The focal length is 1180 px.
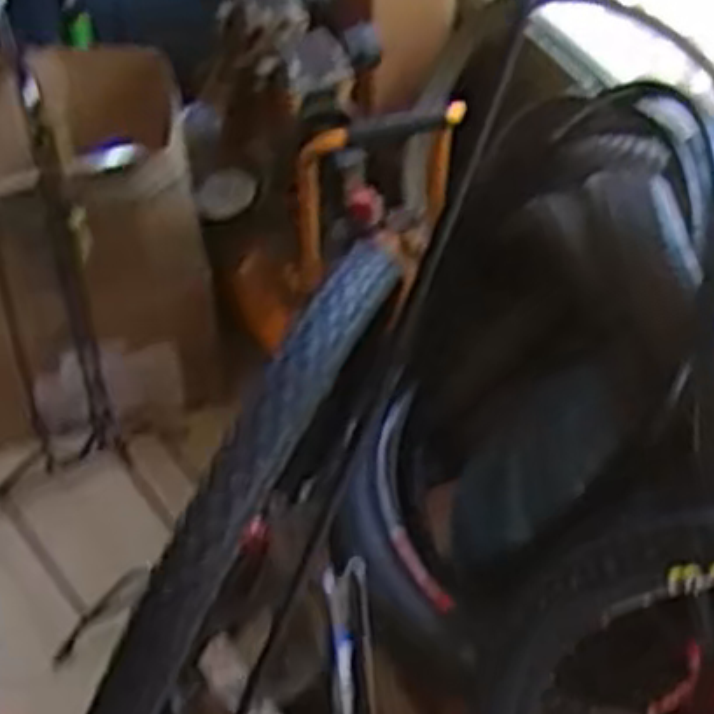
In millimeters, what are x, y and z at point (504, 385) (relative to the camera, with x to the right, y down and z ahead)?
(210, 42, 1673)

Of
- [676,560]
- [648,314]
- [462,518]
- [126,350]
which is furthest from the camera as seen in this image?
[126,350]

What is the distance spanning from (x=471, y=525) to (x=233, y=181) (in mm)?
617

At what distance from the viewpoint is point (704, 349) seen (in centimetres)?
119.0

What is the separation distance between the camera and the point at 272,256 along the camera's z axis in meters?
1.813

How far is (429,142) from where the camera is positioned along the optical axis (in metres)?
1.663

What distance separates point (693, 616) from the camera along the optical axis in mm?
1149

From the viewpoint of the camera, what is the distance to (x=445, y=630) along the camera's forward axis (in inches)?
52.56

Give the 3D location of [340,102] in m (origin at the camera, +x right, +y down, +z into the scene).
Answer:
(-0.017, -0.354, 1.774)

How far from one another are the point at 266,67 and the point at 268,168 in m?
0.136

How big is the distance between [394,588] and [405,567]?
0.164ft

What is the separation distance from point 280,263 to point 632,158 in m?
0.571

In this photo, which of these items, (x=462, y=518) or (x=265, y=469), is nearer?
(x=265, y=469)

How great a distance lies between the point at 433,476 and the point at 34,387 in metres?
0.634

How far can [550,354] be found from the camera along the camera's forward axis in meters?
1.597

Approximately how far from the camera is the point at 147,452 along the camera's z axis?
1976 mm

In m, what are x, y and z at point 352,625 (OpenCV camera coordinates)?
(-0.006, 0.298, 1.290)

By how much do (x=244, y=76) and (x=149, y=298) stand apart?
351 mm

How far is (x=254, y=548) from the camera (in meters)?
1.377

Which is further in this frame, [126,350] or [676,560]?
[126,350]

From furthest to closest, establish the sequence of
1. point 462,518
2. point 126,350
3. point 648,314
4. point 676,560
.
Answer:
point 126,350, point 462,518, point 648,314, point 676,560

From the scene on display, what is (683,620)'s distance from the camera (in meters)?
1.154
